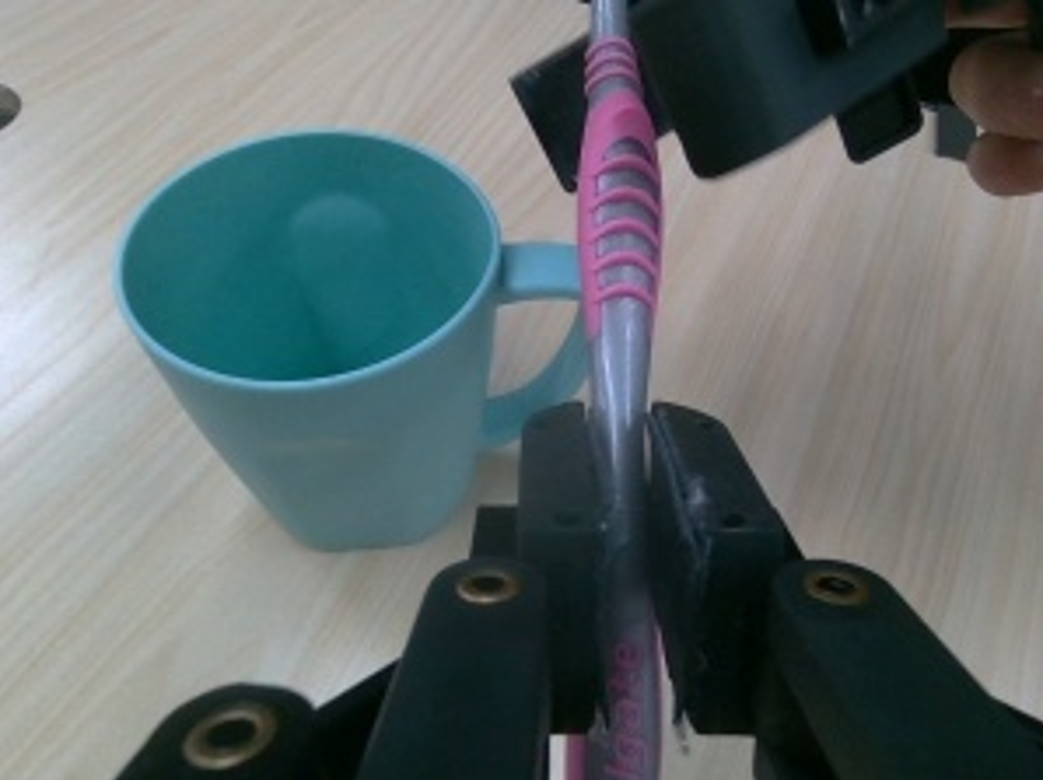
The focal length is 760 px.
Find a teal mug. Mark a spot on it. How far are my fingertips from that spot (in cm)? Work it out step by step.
Where the fingertips would meet: at (611, 470), depth ≈ 11.4 cm
Teal mug: at (320, 271), depth ≈ 23.2 cm
Ahead = object depth − fingertip depth = 23.2 − 11.4 = 11.8 cm
Right of the fingertips ≈ -7.9 cm
Down from the fingertips ≈ -5.3 cm
Total distance = √(ahead² + right² + down²) = √(11.8² + (-7.9)² + (-5.3)²) = 15.2 cm
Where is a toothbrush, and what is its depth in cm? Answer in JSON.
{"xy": [614, 753], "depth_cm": 9.1}
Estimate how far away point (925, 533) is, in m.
0.260
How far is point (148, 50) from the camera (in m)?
0.393
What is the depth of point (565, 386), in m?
0.230
